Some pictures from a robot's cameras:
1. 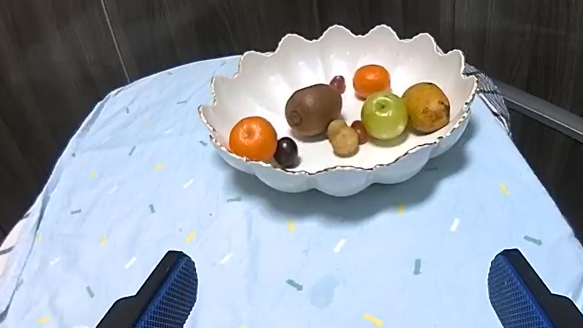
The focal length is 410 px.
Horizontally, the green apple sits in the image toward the right.
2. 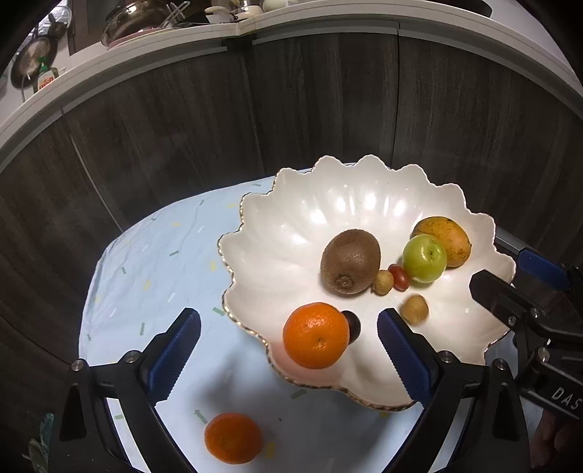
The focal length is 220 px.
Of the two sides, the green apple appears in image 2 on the right.
